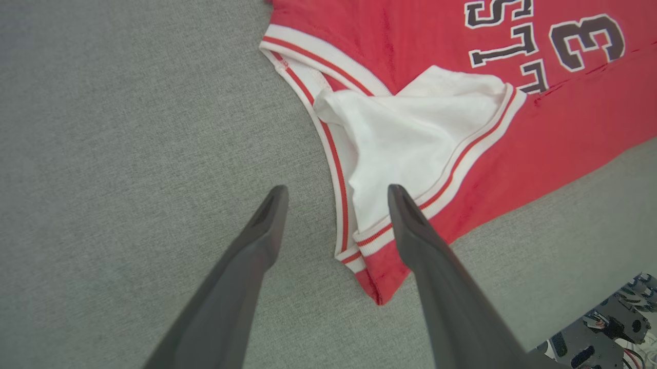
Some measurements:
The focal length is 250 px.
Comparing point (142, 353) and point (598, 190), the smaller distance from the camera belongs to point (142, 353).
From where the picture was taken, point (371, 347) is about 7.0 inches away.
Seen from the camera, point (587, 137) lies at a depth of 8.0 inches.
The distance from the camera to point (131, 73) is 6.4 inches.
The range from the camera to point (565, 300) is 8.3 inches.
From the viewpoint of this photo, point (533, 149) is 7.5 inches away.
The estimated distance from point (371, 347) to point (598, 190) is 9.3 inches.
